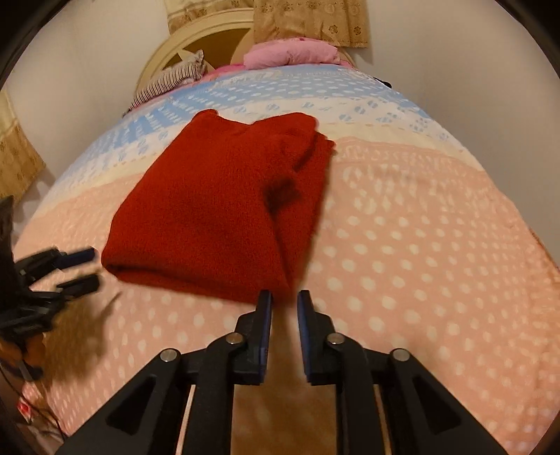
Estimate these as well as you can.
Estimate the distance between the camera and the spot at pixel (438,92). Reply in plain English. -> The camera's distance to the spot at pixel (438,92) comes out to 99.3 centimeters.
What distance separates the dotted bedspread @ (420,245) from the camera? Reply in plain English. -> The dotted bedspread @ (420,245) has a depth from the camera of 15.4 centimeters.
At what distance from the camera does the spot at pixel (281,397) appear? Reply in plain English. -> The estimated depth of the spot at pixel (281,397) from the camera is 10.1 centimeters.
